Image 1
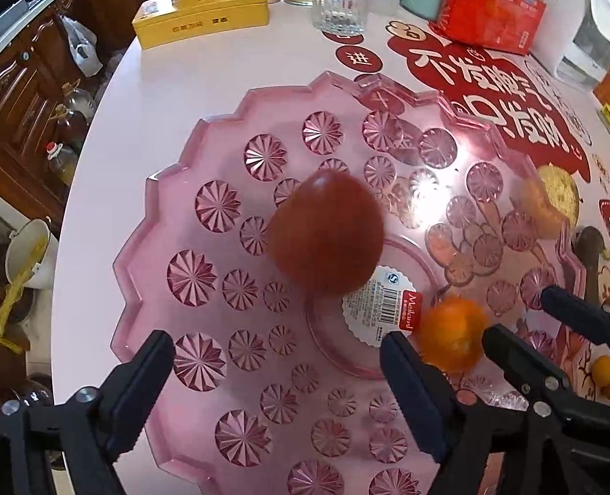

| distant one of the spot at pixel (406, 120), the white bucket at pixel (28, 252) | white bucket at pixel (28, 252) |
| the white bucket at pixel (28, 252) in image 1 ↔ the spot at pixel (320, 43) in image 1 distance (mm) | 1203 |
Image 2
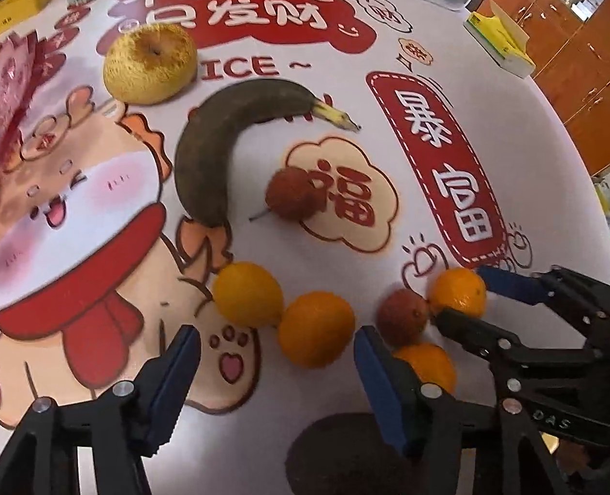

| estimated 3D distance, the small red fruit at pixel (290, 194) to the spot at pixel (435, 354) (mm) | 120 |
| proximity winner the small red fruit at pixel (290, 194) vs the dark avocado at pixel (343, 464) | dark avocado |
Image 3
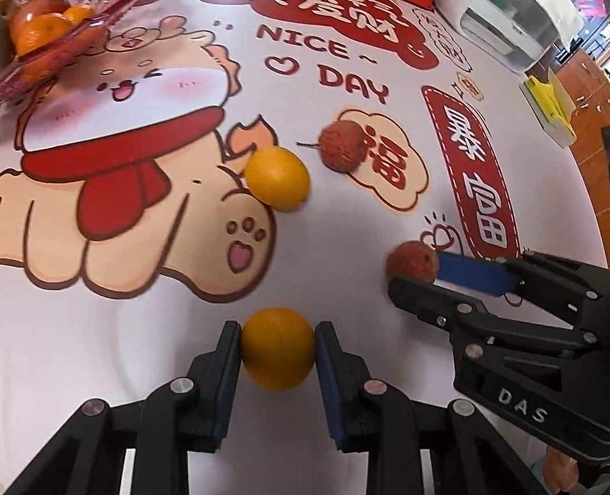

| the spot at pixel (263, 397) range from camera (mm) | 131 |
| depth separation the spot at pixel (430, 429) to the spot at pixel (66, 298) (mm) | 51 |
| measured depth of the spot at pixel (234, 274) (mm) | 148 |
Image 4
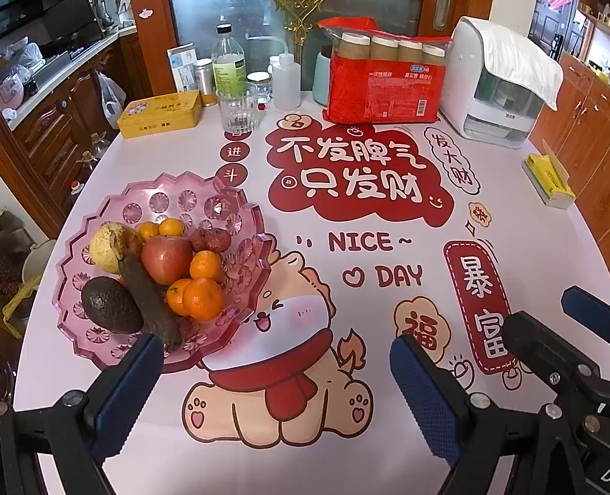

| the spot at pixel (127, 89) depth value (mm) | 1661 |
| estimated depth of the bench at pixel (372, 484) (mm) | 237 |
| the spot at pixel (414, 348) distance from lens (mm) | 100 |
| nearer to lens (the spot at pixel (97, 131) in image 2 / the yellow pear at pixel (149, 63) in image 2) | yellow pear at pixel (149, 63) in image 2 |
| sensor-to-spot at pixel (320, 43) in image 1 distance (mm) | 309 |
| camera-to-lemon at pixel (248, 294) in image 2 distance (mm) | 138 |
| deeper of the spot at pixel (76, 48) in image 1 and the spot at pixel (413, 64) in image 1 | spot at pixel (76, 48) in image 1 |
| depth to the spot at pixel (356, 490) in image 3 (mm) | 125 |
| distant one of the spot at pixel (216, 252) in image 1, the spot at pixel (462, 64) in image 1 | spot at pixel (462, 64) in image 1 |
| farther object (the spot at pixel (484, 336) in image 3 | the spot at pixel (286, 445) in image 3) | spot at pixel (286, 445) in image 3 |
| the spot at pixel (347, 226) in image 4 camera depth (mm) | 434 |
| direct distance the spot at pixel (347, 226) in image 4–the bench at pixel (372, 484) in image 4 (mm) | 344 |
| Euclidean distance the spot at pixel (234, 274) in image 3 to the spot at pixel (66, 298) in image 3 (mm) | 93 |
